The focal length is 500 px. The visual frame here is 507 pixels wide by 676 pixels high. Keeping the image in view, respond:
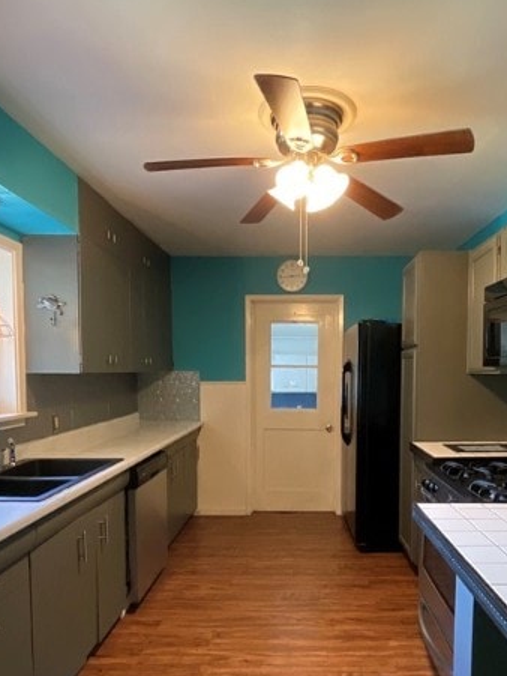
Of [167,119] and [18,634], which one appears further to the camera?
[167,119]

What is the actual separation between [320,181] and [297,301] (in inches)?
113

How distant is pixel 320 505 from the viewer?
4691 mm

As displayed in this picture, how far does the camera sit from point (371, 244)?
4300 millimetres

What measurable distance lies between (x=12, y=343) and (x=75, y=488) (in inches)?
46.1

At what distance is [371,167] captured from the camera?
8.86 ft

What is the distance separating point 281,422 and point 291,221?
1979 mm

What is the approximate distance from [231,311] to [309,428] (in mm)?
1357

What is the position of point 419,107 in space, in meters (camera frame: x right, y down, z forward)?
(0.68, -0.92, 2.10)

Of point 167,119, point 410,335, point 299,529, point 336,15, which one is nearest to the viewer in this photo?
point 336,15

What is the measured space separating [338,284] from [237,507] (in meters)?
2.33

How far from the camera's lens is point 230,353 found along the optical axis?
4810 millimetres

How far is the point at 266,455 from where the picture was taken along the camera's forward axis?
479cm

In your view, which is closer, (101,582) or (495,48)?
(495,48)

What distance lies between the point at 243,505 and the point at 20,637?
10.2ft

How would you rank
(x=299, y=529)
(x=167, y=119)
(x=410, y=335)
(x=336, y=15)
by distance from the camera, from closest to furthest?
(x=336, y=15) → (x=167, y=119) → (x=410, y=335) → (x=299, y=529)

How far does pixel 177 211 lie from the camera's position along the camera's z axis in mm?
3509

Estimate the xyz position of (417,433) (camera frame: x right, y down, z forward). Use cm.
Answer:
(111, 65, 321)

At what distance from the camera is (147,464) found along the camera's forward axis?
3097 millimetres

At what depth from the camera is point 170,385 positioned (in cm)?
483

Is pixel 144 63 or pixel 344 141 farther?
pixel 344 141

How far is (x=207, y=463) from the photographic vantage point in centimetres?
472

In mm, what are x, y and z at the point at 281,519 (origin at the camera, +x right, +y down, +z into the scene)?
(266, 1712, 4463)
